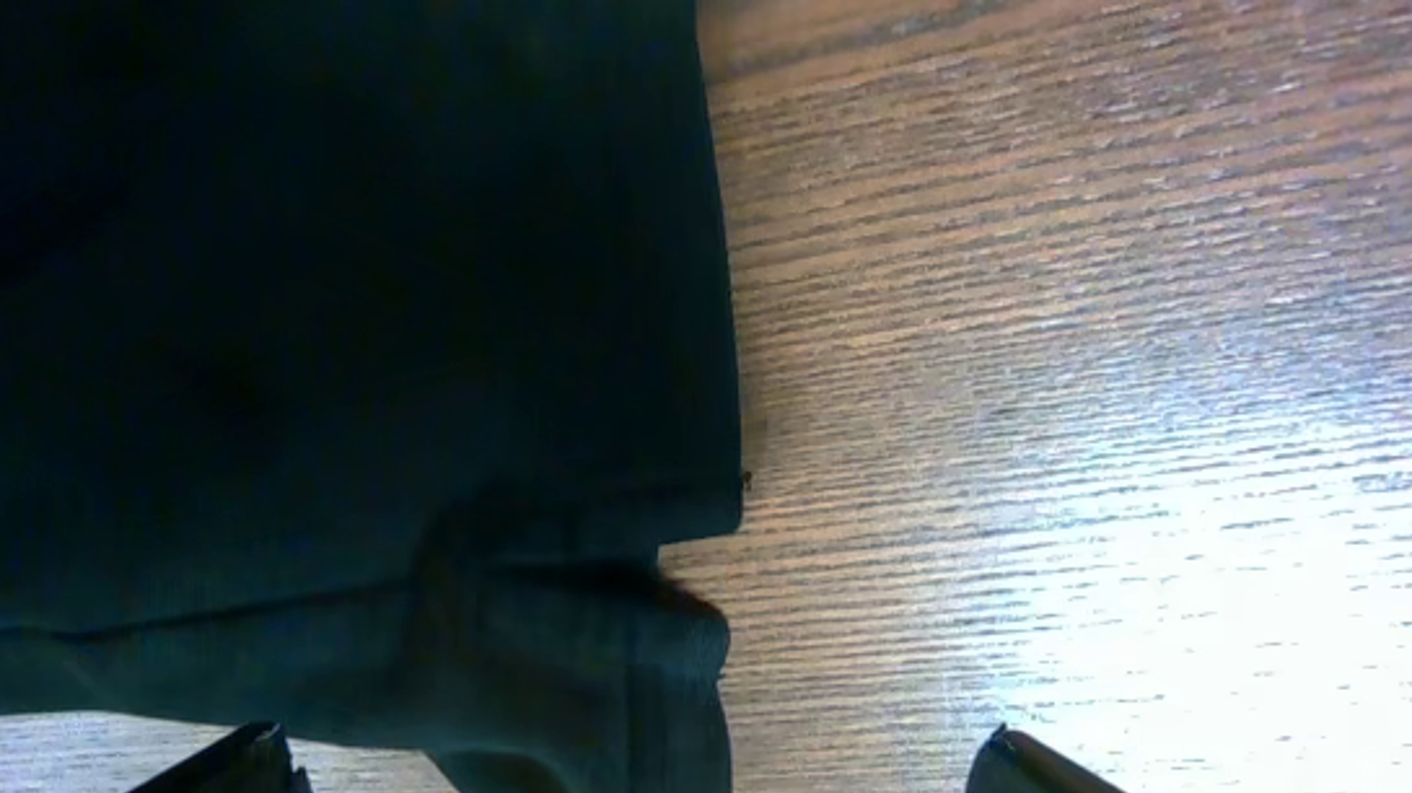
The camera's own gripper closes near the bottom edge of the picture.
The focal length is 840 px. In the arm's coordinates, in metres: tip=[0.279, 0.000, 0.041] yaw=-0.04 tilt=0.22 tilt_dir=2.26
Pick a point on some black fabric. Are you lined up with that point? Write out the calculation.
Black fabric: pixel (275, 423)
Where the gripper would land: (680, 589)
Error right in the image ≈ -0.070 m
Error up in the image ≈ 0.027 m
Image right, in the arm's axes = (cos(yaw), sin(yaw)) = (cos(-0.04), sin(-0.04)) = (0.999, -0.040)
Image up, in the arm's axes = (-sin(yaw), cos(yaw)) = (0.040, 0.999)
Move = error right * image right + error up * image up = -0.070 * (0.999, -0.040) + 0.027 * (0.040, 0.999) = (-0.069, 0.030) m
Target = tip + move = (0.279, 0.000) + (-0.069, 0.030) = (0.210, 0.030) m
Distance to move = sqrt((-0.069)^2 + 0.030^2) = 0.075 m
Lined up (within 0.02 m)? 0.075 >= 0.02, so no
